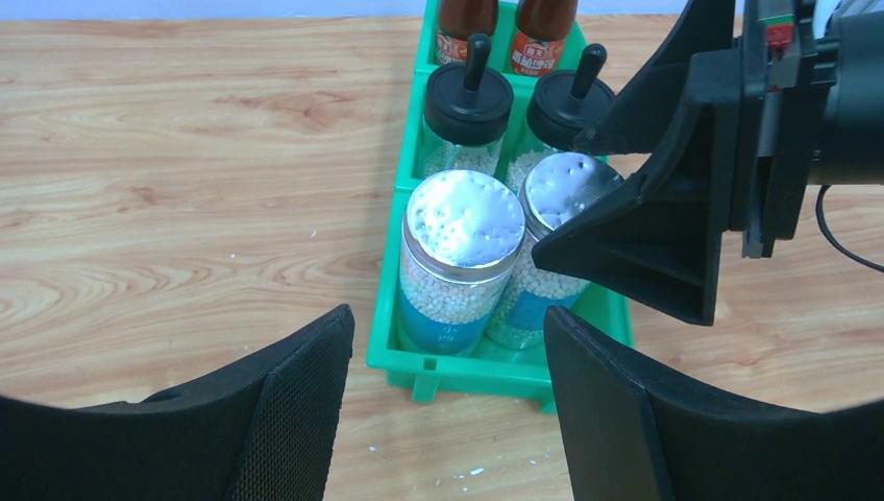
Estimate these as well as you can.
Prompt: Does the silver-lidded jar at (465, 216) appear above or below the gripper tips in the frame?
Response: above

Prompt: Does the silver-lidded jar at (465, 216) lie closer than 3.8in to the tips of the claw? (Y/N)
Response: Y

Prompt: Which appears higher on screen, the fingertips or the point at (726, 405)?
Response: the fingertips

